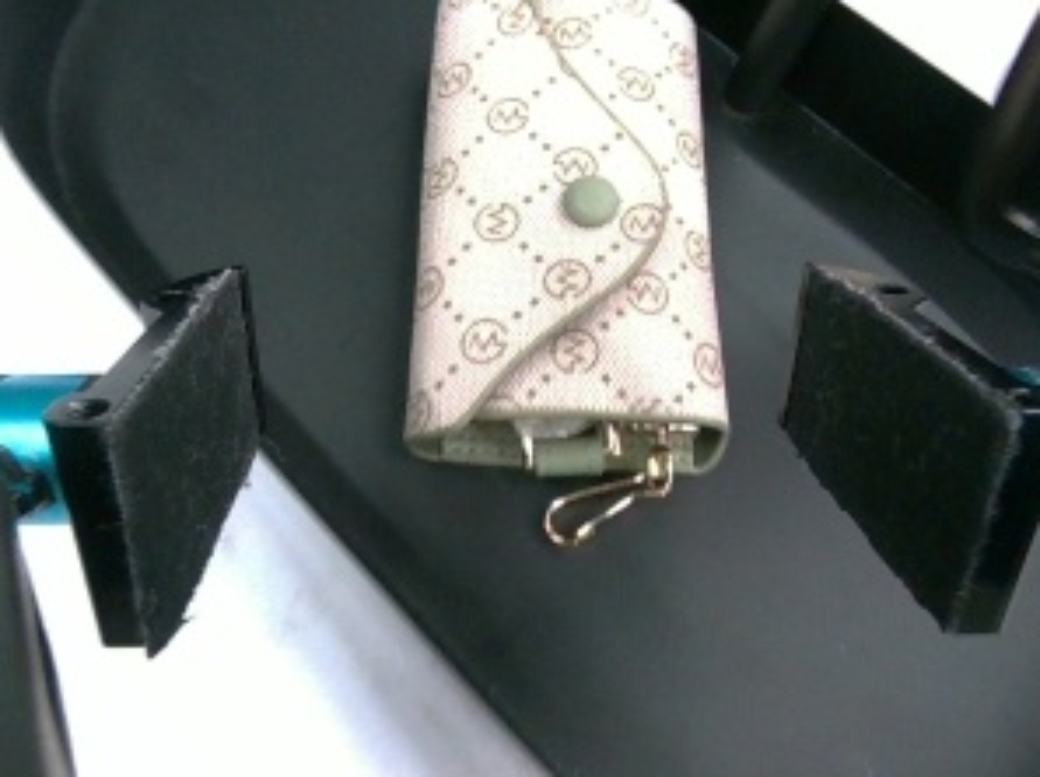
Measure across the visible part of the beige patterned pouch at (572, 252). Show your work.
Physical span ~ 5.5 cm
Edge pixels: (422, 242), (708, 261)
Span in the image = sqrt((708 - 422)**2 + (261 - 242)**2) = 287 px
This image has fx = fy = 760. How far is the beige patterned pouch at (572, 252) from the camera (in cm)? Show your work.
Distance = focal length * physical span / span in the image = 760 * 5.5 / 287 = 14.6 cm
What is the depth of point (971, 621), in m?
0.08
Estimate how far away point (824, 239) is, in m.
0.17
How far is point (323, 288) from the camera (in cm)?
17.0
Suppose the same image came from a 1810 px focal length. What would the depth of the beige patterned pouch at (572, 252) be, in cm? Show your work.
Distance = focal length * physical span / span in the image = 1810 * 5.5 / 287 = 34.7 cm
